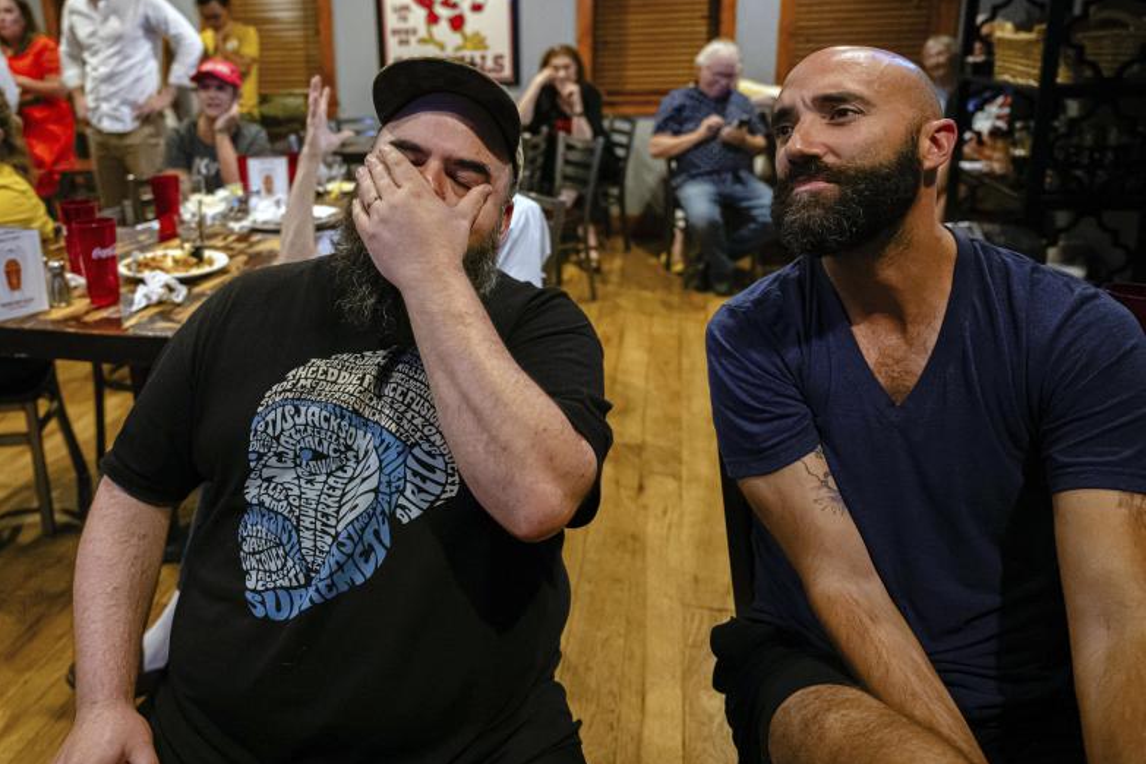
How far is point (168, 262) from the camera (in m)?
2.35
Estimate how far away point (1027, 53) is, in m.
3.17
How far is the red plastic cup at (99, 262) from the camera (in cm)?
207.2
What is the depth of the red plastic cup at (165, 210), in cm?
272.3
